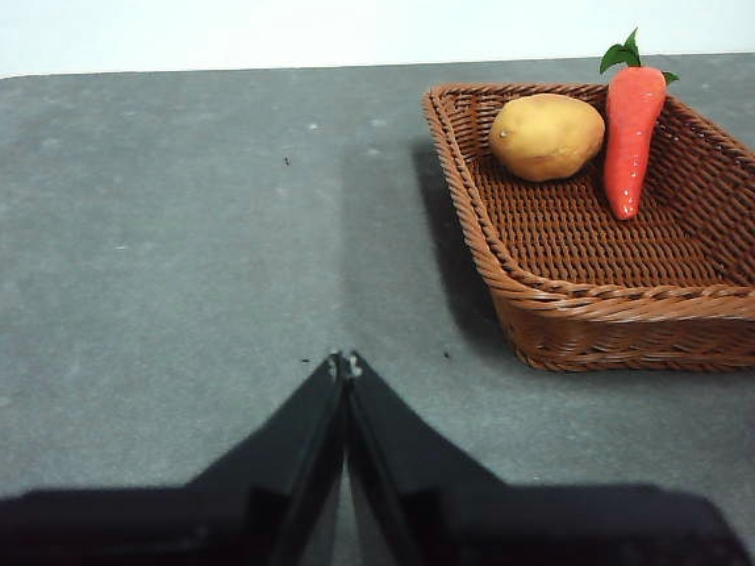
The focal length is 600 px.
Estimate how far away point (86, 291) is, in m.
0.354
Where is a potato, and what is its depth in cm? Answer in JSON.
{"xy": [542, 134], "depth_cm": 41.9}
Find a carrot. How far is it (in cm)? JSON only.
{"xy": [637, 92], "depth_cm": 44.1}
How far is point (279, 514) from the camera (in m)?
0.068
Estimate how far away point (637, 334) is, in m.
0.279
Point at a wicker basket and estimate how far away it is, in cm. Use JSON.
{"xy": [595, 290], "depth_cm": 25.9}
